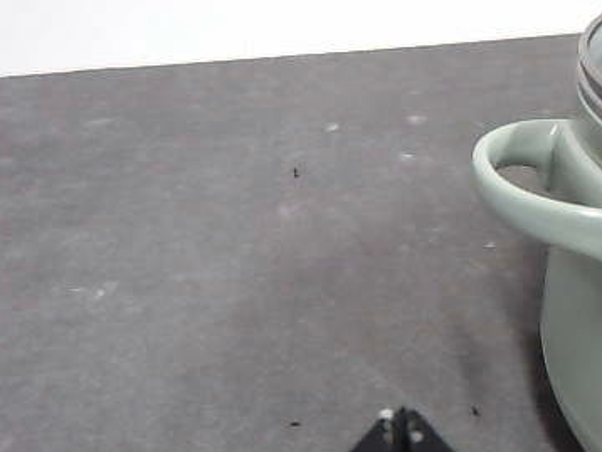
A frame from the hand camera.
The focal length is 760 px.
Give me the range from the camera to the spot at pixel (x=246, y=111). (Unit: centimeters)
Approximately 64.0 centimeters
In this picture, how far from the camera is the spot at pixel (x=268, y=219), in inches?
Approximately 18.5 inches
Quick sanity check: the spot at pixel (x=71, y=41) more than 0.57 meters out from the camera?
Yes
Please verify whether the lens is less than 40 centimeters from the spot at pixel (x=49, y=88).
No
